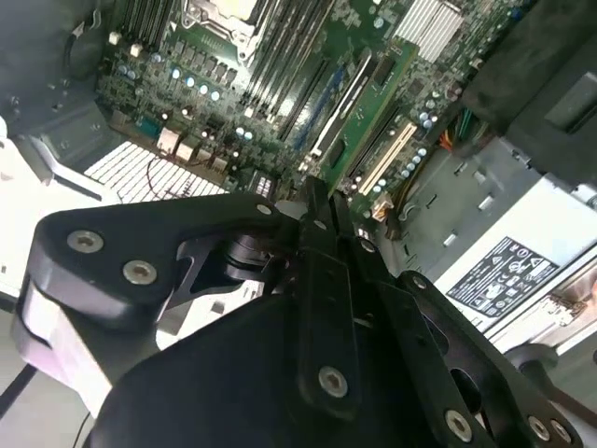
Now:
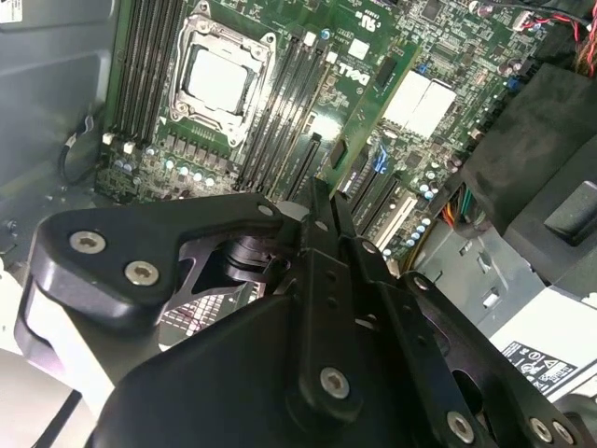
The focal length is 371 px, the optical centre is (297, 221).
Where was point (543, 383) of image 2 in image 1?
[527, 283]
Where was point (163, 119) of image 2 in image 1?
[173, 25]
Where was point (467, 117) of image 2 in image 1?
[471, 46]
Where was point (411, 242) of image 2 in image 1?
[406, 173]
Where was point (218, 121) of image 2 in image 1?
[230, 30]
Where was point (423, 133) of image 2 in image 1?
[427, 58]
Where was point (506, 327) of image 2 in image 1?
[501, 220]
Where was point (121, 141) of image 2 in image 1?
[128, 42]
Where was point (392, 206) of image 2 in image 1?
[391, 133]
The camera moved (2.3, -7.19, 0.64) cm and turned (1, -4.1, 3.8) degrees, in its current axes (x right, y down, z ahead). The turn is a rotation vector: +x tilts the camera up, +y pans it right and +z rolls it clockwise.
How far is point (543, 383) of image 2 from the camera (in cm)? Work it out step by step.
Match in image 1: (527, 283)
Lens distortion: small
Without the rotation = (527, 283) rotated by (-1, 4.1, -3.8) degrees = (570, 276)
Disparity in y = 276 − 383 = -107 px
Pixels from centre = 276 − 221 = 55 px
Depth = (focal length × move down − pixels from centre × move ahead) ÷ disparity = (371 × (-7.19) − 55 × 0.64) ÷ (-107) = (-2667.49 − 35.2) ÷ (-107) = -2702.69 ÷ (-107) = 25.3 cm
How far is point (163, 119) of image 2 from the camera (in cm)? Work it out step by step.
Match in image 1: (173, 25)
Lens distortion: small
Without the rotation = (173, 25) rotated by (-1, 4.1, -3.8) degrees = (191, 45)
Disparity in y = 45 − 119 = -74 px
Pixels from centre = 45 − 221 = -176 px
Depth = (focal length × move down − pixels from centre × move ahead) ÷ disparity = (371 × (-7.19) − (-176) × 0.64) ÷ (-74) = (-2667.49 − (-112.64)) ÷ (-74) = -2554.85 ÷ (-74) = 34.5 cm
